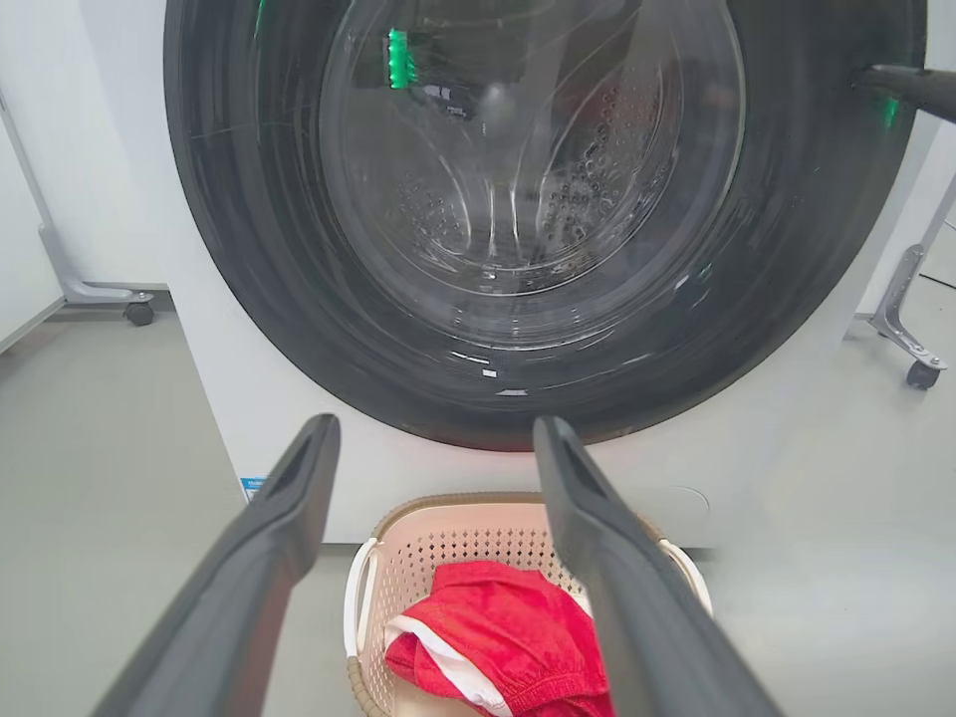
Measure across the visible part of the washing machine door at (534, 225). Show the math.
Actual span: about 45.9 cm
Opposite edges: (197, 225), (871, 225)
Apparent span = 871 - 197 = 674 px
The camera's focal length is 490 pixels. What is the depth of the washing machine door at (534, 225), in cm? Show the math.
Depth = focal length * actual span / apparent span = 490 * 45.9 / 674 = 33.4 cm
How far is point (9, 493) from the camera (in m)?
0.682
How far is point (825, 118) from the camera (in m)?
0.284
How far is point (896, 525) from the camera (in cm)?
66.3
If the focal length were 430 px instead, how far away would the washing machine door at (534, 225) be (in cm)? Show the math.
Depth = focal length * actual span / apparent span = 430 * 45.9 / 674 = 29.3 cm
